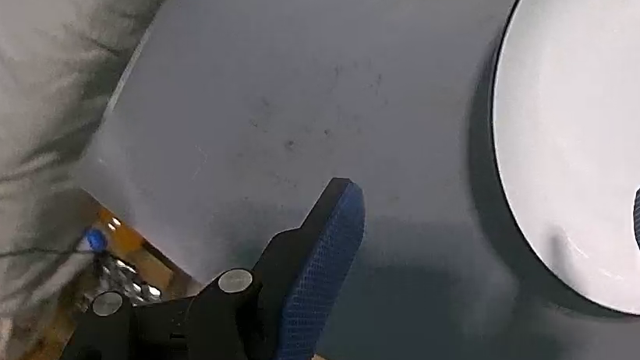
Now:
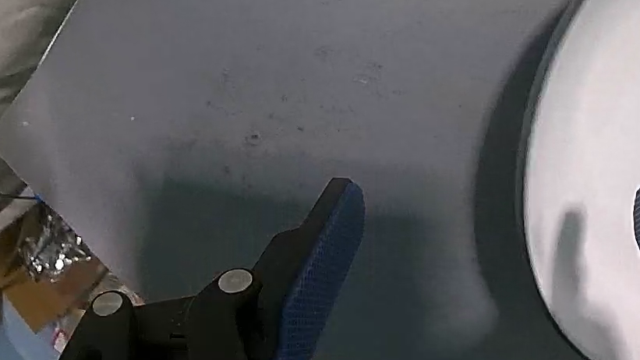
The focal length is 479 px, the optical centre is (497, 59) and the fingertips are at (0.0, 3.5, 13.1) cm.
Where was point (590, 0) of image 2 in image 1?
[524, 0]
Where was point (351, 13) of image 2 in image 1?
[353, 38]
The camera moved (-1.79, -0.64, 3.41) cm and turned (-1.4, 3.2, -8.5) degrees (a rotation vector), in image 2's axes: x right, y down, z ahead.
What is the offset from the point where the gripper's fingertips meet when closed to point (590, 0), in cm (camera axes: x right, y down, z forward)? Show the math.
In image 1: (524, 0)
Lens distortion: small
Without the rotation = (524, 0) rotated by (1.4, -3.2, 8.5) degrees = (507, -9)
Parallax in x = 507 − 590 = -83 px
Pixels from centre = 507 − 497 = 10 px
Depth = (focal length × move right − pixels from centre × move ahead) ÷ parallax = (479 × (-1.79) − 10 × 3.41) ÷ (-83) = (-857.41 − 34.1) ÷ (-83) = -891.51 ÷ (-83) = 10.7 cm
Right of the camera = (x − centre x) × depth ÷ focal length = (590 − 497) × 10.7 ÷ 479 = 2.1 cm
Down from the camera = (y − centre y) × depth ÷ focal length = (0 − 59) × 10.7 ÷ 479 = -1.3 cm
From the fingertips = (right, down, depth) − fingertips = (2.1, -1.3, 10.7) − (0.0, 3.5, 13.1) = (2.1, -4.8, -2.4) cm
Would the fingertips close on that exact spot? no
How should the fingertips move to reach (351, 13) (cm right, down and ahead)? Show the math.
In image 1: (353, 38)
Lens distortion: small
Without the rotation = (353, 38) rotated by (1.4, -3.2, 8.5) degrees = (329, 2)
Parallax in x = 329 − 351 = -22 px
Pixels from centre = 329 − 497 = -168 px
Depth = (focal length × move right − pixels from centre × move ahead) ÷ parallax = (479 × (-1.79) − (-168) × 3.41) ÷ (-22) = (-857.41 − (-572.88)) ÷ (-22) = -284.53 ÷ (-22) = 12.9 cm
Right of the camera ≈ -4.1 cm
Down from the camera ≈ -1.3 cm
From the fingertips = (right, down, depth) − fingertips = (-4.1, -1.3, 12.9) − (0.0, 3.5, 13.1) = (-4.1, -4.8, -0.2) cm
Would the fingertips close on that exact spot? no
